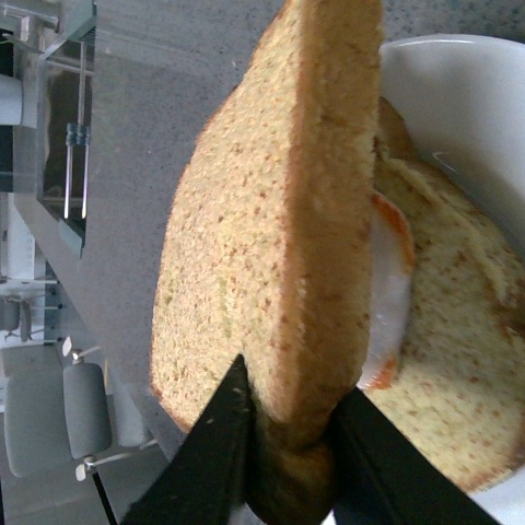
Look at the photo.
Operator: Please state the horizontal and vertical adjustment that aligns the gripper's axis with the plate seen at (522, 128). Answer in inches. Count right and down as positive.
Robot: (2.8, -1.7)
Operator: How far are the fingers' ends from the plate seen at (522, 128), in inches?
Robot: 3.7
